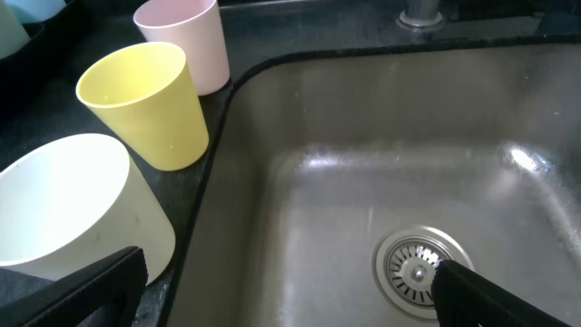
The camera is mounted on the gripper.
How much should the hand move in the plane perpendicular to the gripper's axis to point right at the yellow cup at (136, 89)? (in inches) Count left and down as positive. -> (5.1, -0.5)
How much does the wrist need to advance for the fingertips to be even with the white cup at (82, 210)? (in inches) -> 1.5
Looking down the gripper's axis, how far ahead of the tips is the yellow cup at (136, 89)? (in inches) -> 6.7
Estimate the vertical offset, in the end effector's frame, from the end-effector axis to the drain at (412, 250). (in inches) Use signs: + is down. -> 8.1
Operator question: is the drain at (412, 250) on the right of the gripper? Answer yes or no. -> yes
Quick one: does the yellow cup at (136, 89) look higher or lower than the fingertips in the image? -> higher
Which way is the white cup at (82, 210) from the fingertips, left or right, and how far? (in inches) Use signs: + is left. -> 3.9
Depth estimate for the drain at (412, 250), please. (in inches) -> 15.2
